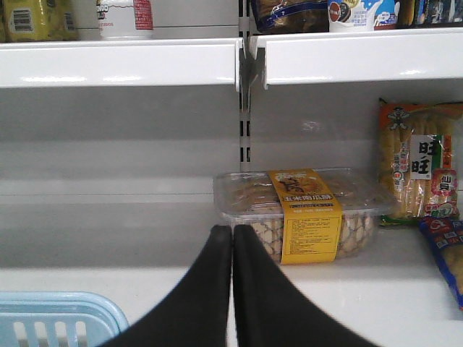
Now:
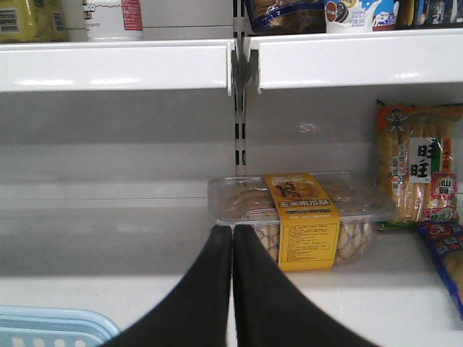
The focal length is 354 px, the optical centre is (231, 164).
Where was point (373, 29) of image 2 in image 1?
[375, 28]
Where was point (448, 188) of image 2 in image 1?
[449, 184]
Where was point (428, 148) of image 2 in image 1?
[429, 145]
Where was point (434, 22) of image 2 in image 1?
[433, 21]
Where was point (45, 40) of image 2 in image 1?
[56, 39]
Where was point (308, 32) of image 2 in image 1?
[312, 31]
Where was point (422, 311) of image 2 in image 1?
[421, 302]
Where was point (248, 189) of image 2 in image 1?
[253, 185]
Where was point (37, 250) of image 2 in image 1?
[47, 243]
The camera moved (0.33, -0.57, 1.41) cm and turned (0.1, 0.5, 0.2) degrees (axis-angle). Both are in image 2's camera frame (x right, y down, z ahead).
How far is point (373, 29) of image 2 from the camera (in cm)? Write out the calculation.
In image 1: (375, 28)
Lens distortion: small
With the camera's turn undone = (375, 28) rotated by (-0.1, -0.5, -0.2) degrees = (371, 29)
Shift in x = 371 - 373 = -2 px, too small to triangulate
Depth ~ 33.8 cm
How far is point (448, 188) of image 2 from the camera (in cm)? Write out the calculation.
In image 1: (449, 184)
Lens distortion: small
With the camera's turn undone = (449, 184) rotated by (-0.1, -0.5, -0.2) degrees = (445, 184)
Shift in y = 184 - 188 = -4 px, too small to triangulate
Depth ~ 54.7 cm
